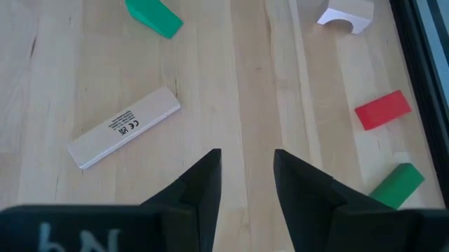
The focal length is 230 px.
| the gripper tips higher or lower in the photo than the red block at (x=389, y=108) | lower |
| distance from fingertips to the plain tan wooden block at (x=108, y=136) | 18.3 centimetres |
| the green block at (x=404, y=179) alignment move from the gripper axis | right: 20.0 centimetres and down: 9.5 centimetres |
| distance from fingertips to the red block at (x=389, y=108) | 26.3 centimetres |
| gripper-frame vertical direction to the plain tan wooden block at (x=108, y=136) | down |
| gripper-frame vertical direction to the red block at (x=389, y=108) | down |
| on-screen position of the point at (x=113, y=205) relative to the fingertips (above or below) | below |
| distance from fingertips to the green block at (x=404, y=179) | 25.6 centimetres |
